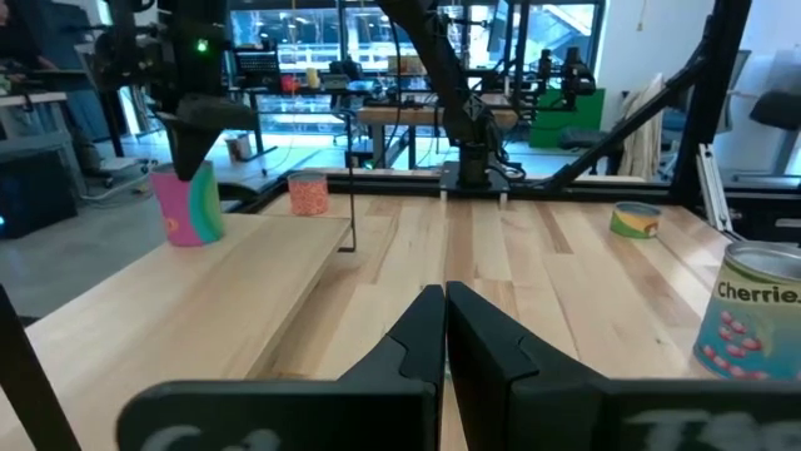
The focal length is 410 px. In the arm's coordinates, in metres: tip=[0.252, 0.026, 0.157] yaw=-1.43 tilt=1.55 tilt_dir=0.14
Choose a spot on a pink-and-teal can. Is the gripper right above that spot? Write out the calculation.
Pink-and-teal can: at (188, 207)
Going straight down, the gripper lands: below the picture
Error right in the picture ~ -0.243 m
Error up in the picture ~ 0.319 m
Picture right, in the arm's axes = (cos(yaw), sin(yaw)) = (cos(-1.43), sin(-1.43)) = (0.140, -0.990)
Picture up, in the arm's axes = (-sin(yaw), cos(yaw)) = (0.990, 0.140)
Move = error right * picture right + error up * picture up = -0.243 * (0.140, -0.990) + 0.319 * (0.990, 0.140) = (0.282, 0.285) m
Goal = tip + move = (0.252, 0.026) + (0.282, 0.285) = (0.534, 0.311) m
Length of the move = sqrt(0.282**2 + 0.285**2) = 0.401 m
Lined up (within 0.02 m)? 0.401 >= 0.02, so no
